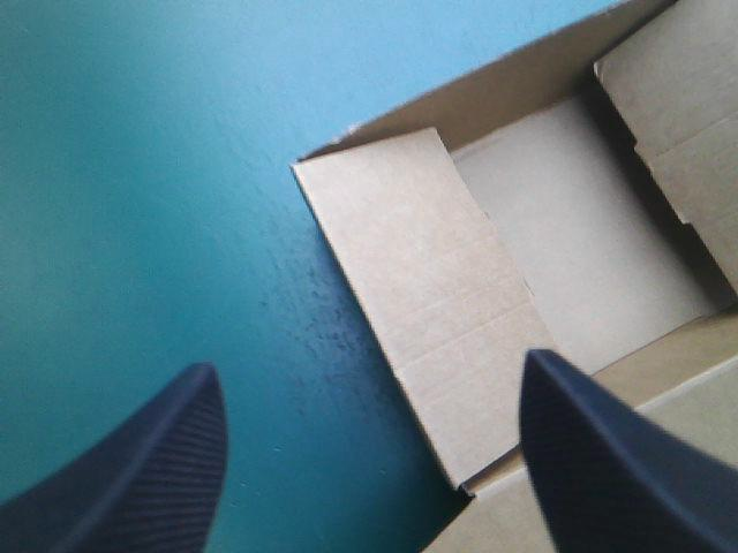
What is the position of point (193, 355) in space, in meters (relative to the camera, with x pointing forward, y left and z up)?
(0.386, 0.115, -0.072)

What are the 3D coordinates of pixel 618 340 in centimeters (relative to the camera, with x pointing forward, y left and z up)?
(38.0, -16.8, -6.1)

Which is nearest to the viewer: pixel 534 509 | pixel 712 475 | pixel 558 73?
pixel 712 475

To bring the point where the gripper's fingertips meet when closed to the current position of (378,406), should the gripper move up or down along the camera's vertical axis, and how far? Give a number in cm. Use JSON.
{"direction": "down", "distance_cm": 7.3}

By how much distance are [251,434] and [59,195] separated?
0.727 ft

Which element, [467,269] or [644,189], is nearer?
[467,269]

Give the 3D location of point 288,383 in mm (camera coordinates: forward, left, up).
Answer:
(379, 50, -90)

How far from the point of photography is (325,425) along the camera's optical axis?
1.221 feet

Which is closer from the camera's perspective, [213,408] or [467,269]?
[213,408]

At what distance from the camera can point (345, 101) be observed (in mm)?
426

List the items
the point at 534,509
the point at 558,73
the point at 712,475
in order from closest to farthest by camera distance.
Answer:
the point at 712,475
the point at 534,509
the point at 558,73

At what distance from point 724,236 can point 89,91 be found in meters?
0.440

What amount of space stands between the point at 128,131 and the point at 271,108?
0.106m

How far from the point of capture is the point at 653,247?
0.394 metres

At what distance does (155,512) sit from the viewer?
0.276 feet

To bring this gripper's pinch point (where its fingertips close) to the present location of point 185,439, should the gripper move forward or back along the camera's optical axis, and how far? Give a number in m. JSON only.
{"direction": "back", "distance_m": 0.024}

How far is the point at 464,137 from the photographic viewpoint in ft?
1.277

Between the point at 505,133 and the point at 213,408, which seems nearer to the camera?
the point at 213,408

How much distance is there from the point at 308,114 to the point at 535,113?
16.6cm

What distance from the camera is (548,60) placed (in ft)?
1.080

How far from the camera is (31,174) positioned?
16.52 inches

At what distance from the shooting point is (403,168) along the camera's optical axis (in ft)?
1.024

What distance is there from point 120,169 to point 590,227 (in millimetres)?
338

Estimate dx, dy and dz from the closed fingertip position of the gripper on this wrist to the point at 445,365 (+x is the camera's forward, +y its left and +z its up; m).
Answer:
(0.162, -0.038, -0.027)

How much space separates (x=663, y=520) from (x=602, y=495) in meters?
0.018

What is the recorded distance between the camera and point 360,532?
35.7 centimetres

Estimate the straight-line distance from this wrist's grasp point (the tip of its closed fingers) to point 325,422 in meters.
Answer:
0.267
